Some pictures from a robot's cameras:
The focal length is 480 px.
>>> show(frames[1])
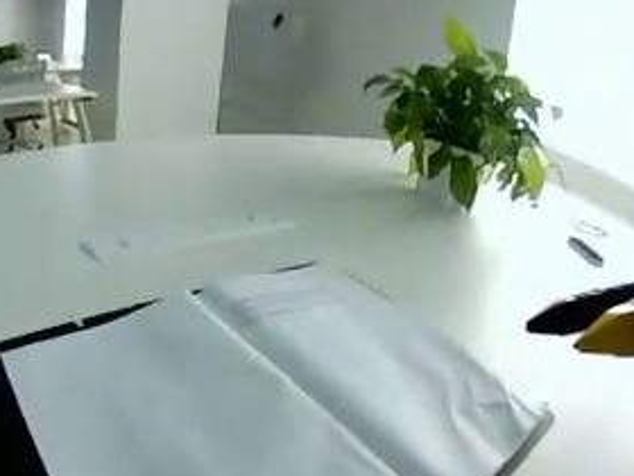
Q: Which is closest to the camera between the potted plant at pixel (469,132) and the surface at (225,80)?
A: the potted plant at pixel (469,132)
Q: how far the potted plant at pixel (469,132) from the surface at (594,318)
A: around 60.8 cm
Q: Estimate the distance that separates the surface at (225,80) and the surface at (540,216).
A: around 310.1 cm
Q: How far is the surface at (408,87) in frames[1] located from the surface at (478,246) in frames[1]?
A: around 38.0 cm
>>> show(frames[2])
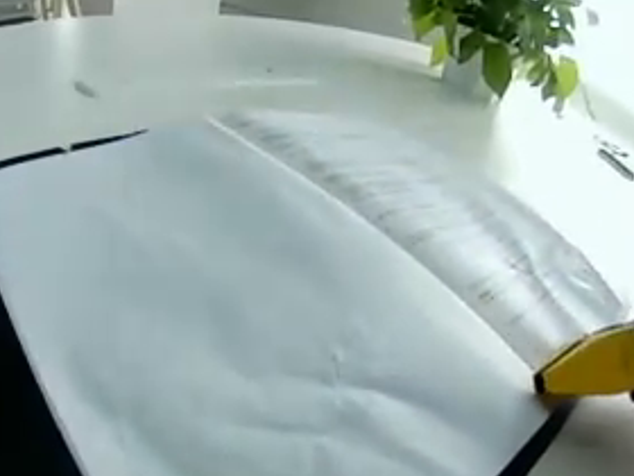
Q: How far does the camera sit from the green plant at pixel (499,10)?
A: around 74.3 cm
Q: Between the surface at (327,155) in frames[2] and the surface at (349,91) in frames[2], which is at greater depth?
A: the surface at (349,91) in frames[2]
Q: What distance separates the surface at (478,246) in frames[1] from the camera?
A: around 78.2 cm
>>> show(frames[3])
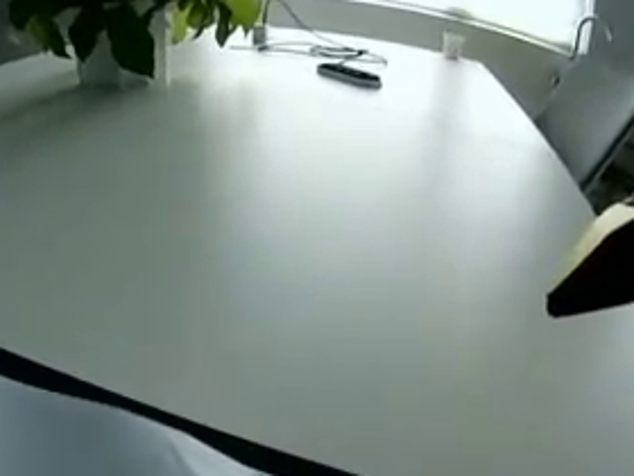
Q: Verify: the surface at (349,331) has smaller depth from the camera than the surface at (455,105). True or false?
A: true
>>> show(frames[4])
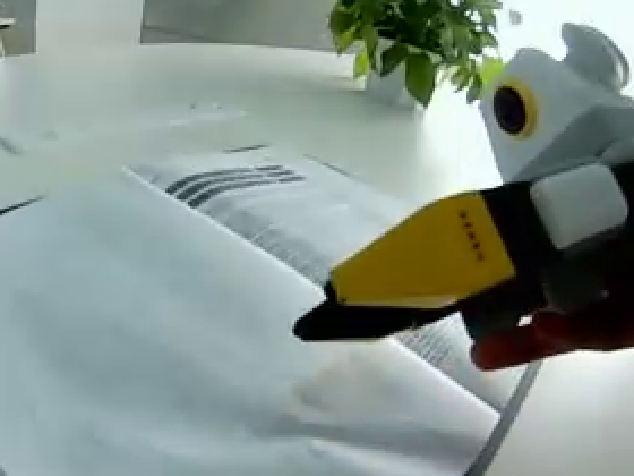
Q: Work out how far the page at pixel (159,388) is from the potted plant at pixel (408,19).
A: around 80.0 cm
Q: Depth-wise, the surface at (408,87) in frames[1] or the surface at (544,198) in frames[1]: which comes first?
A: the surface at (408,87) in frames[1]
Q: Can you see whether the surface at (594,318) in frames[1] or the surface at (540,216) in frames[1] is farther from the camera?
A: the surface at (540,216) in frames[1]
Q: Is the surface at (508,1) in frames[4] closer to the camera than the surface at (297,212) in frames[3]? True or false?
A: false
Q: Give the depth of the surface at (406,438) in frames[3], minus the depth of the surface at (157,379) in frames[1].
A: -15.7 cm
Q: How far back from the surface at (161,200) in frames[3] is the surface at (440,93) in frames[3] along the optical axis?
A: around 48.0 cm
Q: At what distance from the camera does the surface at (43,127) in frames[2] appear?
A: around 31.7 cm
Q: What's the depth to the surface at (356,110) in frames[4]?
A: around 76.3 cm
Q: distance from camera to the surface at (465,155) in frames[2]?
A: around 48.1 cm
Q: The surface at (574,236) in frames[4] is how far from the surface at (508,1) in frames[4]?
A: around 256.4 cm
